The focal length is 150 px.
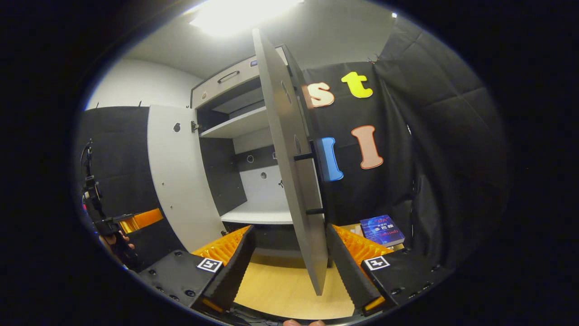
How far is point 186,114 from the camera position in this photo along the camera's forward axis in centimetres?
47.8

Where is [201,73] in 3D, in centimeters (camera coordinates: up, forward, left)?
(130.8, 118.0, 110.1)

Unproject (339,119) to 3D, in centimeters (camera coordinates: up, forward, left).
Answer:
(33.0, 82.5, -30.3)

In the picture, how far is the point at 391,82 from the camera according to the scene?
61.3 cm

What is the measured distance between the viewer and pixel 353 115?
2.629 ft

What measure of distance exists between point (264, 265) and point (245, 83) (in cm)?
97.6

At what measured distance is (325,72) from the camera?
81.7 cm

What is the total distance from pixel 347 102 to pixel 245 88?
25.17 inches

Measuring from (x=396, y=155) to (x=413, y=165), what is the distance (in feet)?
0.467

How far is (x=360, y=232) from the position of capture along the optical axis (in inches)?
22.57

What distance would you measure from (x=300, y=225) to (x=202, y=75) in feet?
6.757

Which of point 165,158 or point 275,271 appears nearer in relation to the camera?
point 165,158

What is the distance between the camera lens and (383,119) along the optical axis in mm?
749

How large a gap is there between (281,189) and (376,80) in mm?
1067

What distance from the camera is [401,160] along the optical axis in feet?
2.338

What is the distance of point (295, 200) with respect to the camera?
17.3 cm

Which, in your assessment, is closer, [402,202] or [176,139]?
[176,139]

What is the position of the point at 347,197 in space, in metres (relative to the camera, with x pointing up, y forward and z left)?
(-0.220, 0.856, -0.362)

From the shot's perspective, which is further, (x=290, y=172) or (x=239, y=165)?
(x=239, y=165)

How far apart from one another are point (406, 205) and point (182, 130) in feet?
4.281

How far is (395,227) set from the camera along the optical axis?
1.553ft

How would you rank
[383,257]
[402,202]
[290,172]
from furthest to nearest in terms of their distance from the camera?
1. [402,202]
2. [290,172]
3. [383,257]

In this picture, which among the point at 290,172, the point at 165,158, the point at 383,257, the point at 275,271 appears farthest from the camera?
the point at 275,271
